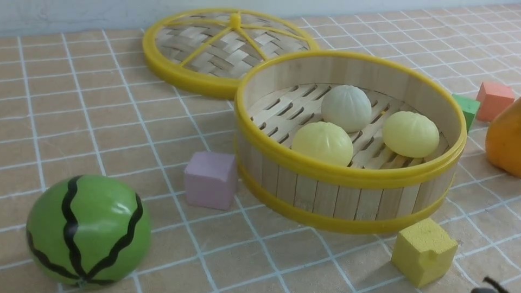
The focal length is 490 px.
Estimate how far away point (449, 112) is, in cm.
50.5
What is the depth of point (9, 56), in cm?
58.5
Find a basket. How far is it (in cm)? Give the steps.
Pixel: (369, 197)
Edges: (237, 127), (459, 158)
Apparent span = √((459 - 237)² + (158 - 127)²) = 224 px
True span ≈ 19.8 cm
Distance from the camera = focal length × true span / apparent span = 490 × 19.8 / 224 = 43.3 cm
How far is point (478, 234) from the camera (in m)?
0.46
